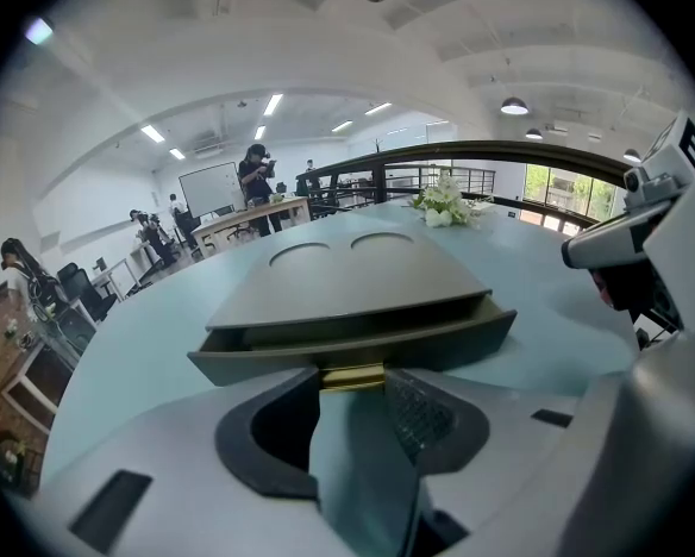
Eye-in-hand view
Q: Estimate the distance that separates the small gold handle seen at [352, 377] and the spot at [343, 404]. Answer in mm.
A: 31 mm.
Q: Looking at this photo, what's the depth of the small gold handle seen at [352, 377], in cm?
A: 9.8 cm.
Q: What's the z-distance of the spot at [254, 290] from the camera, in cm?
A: 16.2 cm.
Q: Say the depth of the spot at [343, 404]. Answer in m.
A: 0.110 m.
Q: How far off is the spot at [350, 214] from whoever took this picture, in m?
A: 0.601 m.
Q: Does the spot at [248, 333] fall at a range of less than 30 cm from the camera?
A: Yes.
